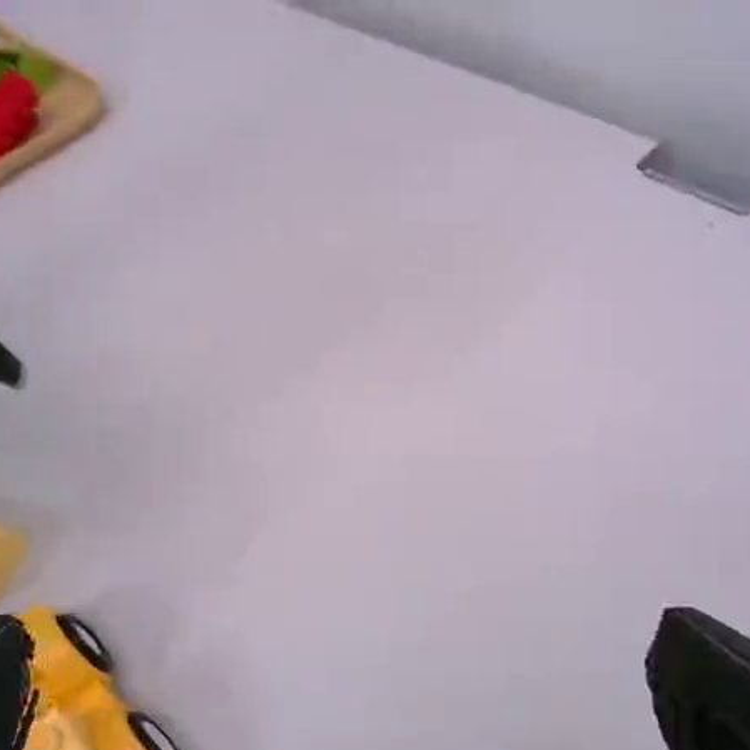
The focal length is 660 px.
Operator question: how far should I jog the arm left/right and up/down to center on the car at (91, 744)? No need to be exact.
It needs 0.08 metres left and 0.11 metres down.
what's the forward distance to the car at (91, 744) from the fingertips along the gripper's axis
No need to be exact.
Around 0.06 metres forward.
